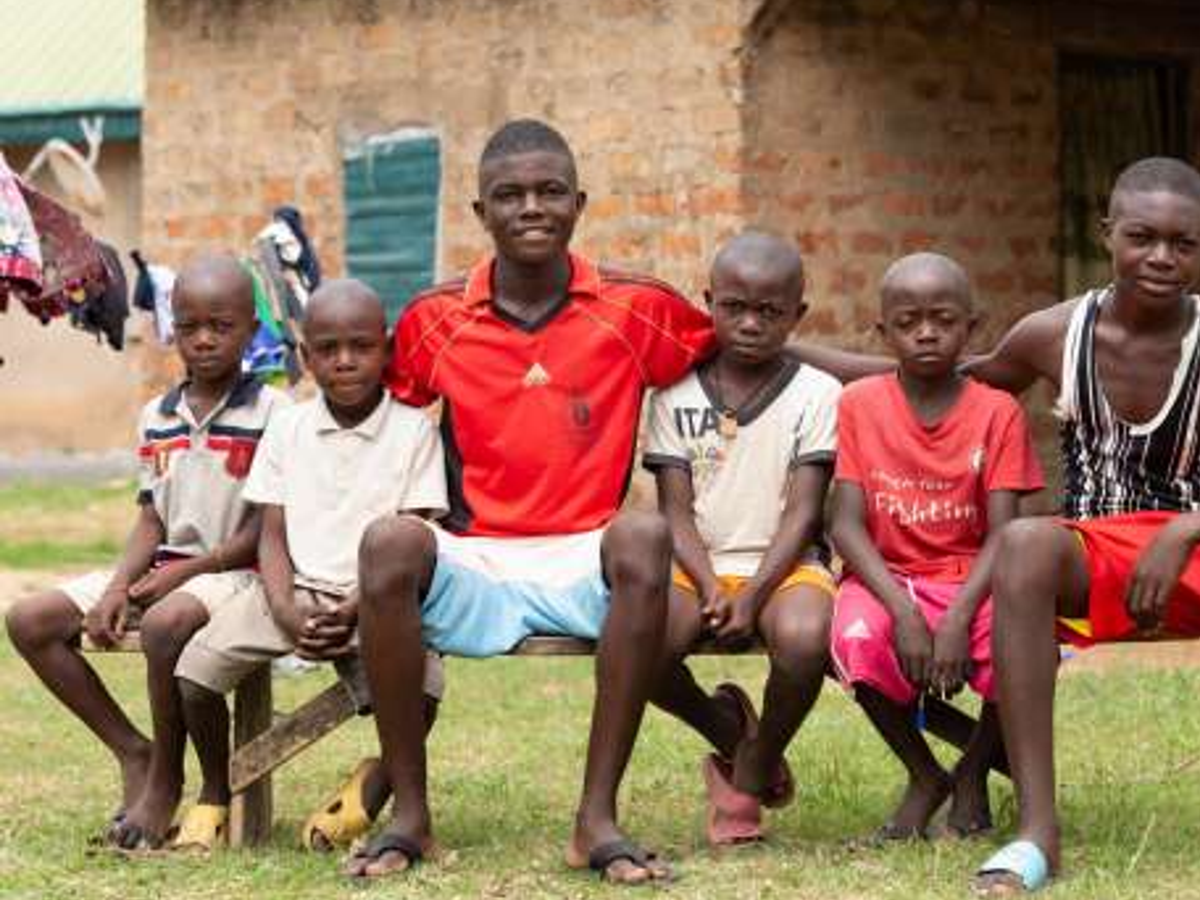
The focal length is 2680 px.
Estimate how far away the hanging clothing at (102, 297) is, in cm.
831.6
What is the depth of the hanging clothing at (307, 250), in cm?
1018.8
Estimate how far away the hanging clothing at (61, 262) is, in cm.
724.2
